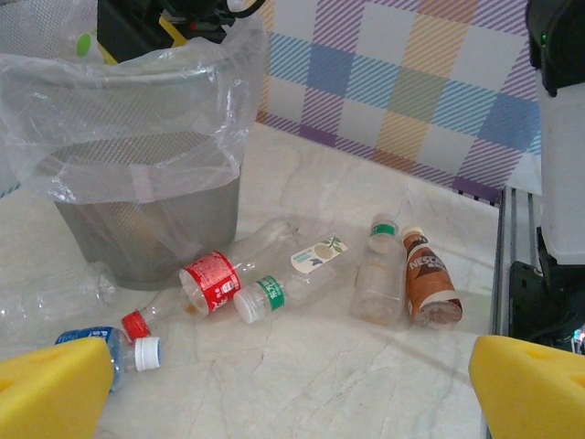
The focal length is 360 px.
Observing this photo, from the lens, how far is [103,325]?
410mm

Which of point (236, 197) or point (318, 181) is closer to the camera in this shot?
point (236, 197)

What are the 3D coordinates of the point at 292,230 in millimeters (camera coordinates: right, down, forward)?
(8, 14, 494)

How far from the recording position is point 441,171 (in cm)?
73.8

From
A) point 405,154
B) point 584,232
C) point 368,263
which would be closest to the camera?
point 584,232

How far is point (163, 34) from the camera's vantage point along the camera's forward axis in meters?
0.30

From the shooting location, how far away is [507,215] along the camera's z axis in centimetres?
62.7

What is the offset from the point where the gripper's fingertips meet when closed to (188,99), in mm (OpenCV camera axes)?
(-75, -126, 176)

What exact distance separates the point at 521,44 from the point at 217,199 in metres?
0.54

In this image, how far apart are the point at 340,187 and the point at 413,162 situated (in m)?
0.21

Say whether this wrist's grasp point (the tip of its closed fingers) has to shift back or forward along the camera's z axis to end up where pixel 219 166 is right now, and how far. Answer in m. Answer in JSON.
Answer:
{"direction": "forward", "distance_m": 0.217}

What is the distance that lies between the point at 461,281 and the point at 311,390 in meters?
0.28

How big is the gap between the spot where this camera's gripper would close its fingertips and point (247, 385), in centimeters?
32.0

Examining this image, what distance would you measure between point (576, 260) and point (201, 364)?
15.77 inches

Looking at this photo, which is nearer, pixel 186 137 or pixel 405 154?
pixel 186 137

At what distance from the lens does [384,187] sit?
2.133 ft

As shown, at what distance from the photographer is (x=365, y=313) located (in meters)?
0.43

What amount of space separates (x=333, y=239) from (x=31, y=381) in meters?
0.41

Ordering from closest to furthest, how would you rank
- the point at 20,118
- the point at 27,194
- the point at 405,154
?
the point at 20,118, the point at 27,194, the point at 405,154

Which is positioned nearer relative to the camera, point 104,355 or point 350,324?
point 104,355

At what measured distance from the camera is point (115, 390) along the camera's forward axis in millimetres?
349

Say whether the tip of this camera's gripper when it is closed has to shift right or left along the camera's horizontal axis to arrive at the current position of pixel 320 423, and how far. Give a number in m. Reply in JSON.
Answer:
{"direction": "right", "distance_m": 0.032}

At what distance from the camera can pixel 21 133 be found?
0.839 ft

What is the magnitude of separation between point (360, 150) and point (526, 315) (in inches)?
18.09

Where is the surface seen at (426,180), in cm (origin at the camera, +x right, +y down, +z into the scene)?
(29.6, -8.5, 76.3)

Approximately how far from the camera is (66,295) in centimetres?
36.1

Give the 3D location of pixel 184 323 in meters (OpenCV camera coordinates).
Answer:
(-0.121, 0.121, 0.421)
